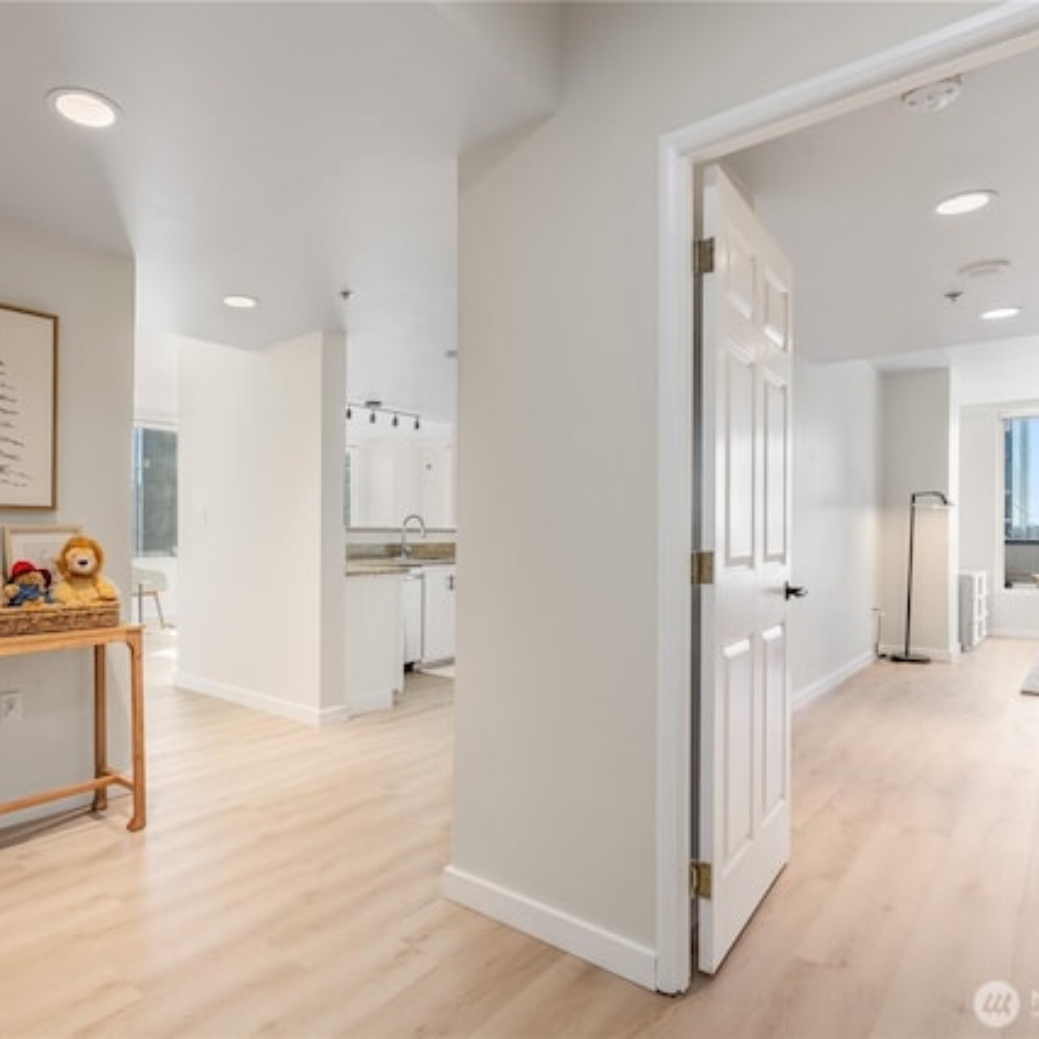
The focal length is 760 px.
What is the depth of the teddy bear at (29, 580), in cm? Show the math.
Opposite edges: (5, 584), (52, 584)
Real size ≈ 16.7 cm
Size in the image = 52 - 5 = 47 px
Distance = focal length * real size / size in the image = 760 * 16.7 / 47 = 270.0 cm
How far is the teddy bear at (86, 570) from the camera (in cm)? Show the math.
Opposite edges: (85, 534), (85, 605)
Real size ≈ 26.3 cm
Size in the image = 605 - 534 = 71 px
Distance = focal length * real size / size in the image = 760 * 26.3 / 71 = 281.5 cm
